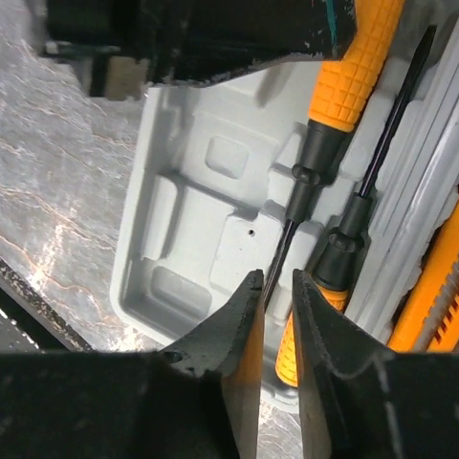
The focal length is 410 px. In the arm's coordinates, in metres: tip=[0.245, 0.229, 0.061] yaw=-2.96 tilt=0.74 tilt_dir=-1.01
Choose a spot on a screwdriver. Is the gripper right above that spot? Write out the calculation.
Screwdriver: pixel (333, 274)
Going straight down, the gripper lands at: (304, 254)
Offset right in the image: about 0.013 m
Offset up in the image: about -0.006 m
Image right, in the arm's axes = (cos(yaw), sin(yaw)) = (cos(-2.96), sin(-2.96)) = (-0.984, -0.181)
Image up, in the arm's axes = (-sin(yaw), cos(yaw)) = (0.181, -0.984)
Move = offset right * image right + offset up * image up = 0.013 * (-0.984, -0.181) + (-0.006) * (0.181, -0.984) = (-0.014, 0.004) m
Goal = tip + move = (0.245, 0.229) + (-0.014, 0.004) = (0.231, 0.233) m
Distance to move = sqrt((-0.014)^2 + 0.004^2) = 0.015 m
Lined up (within 0.02 m)? 0.015 < 0.02, so yes
